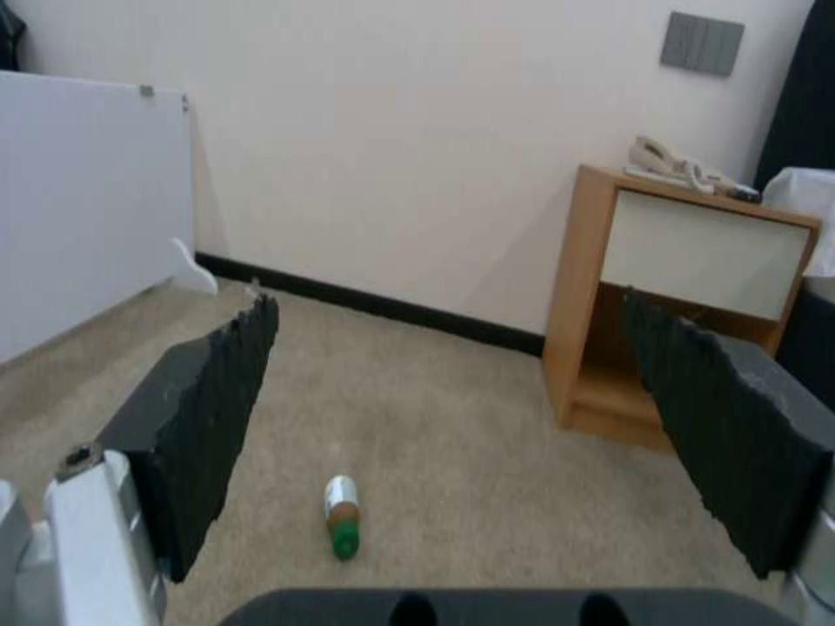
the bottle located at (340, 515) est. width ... 5.1cm
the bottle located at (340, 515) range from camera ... 61.8cm
